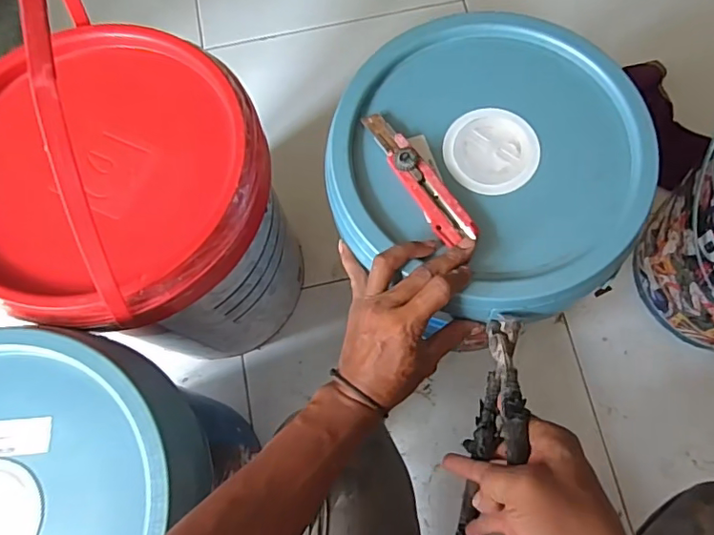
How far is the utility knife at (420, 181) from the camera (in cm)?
49.0
